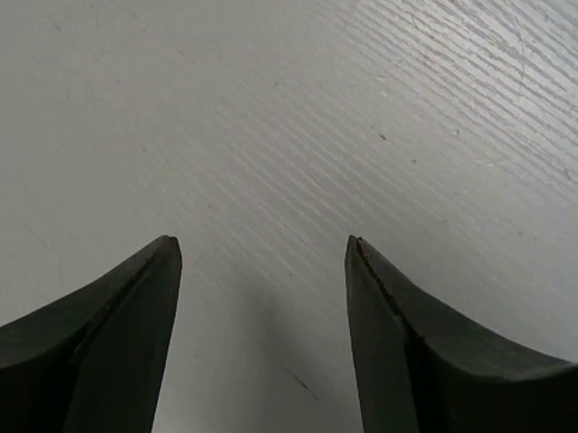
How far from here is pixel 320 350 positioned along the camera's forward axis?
0.682 feet

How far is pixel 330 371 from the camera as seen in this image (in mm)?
207

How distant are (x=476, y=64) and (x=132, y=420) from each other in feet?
0.496

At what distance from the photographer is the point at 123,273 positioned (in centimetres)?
11.4

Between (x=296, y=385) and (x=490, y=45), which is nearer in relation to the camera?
(x=490, y=45)

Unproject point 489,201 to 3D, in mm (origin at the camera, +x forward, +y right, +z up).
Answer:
(187, 68, 5)

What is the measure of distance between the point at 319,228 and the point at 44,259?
0.123m

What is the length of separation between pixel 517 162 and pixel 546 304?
4.8cm

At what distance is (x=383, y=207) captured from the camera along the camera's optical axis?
197mm

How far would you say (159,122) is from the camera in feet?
0.721

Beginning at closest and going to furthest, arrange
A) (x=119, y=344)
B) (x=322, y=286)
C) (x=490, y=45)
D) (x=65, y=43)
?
(x=119, y=344)
(x=490, y=45)
(x=322, y=286)
(x=65, y=43)

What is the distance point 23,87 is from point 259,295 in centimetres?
13.8

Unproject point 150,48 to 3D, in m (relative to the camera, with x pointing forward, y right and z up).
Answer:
(0.219, -0.055, 0.067)

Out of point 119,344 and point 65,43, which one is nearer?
point 119,344

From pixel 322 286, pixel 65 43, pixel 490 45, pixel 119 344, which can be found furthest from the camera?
pixel 65 43

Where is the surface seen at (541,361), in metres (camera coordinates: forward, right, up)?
(0.076, 0.034, -0.020)

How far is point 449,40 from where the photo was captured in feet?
0.612

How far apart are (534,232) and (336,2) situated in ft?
0.346

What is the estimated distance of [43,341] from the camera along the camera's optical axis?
0.259 feet

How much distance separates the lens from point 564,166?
0.590ft

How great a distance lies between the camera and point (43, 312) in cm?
9.4
